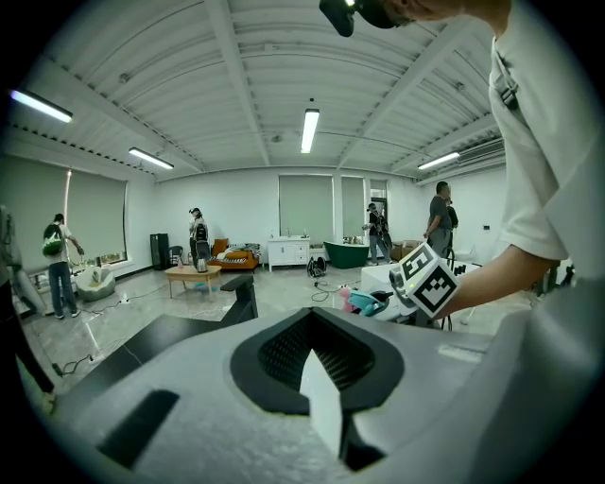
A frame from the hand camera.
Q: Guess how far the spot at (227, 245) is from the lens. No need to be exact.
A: It's about 353 centimeters away.
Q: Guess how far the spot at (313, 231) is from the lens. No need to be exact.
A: It's about 402 centimeters away.
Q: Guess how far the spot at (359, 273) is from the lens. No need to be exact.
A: It's about 298 centimeters away.
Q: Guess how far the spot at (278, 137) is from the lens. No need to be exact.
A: It's about 203 centimeters away.
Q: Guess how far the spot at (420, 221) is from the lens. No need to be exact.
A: It's about 419 centimeters away.
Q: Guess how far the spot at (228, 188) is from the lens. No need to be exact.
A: It's about 356 centimeters away.
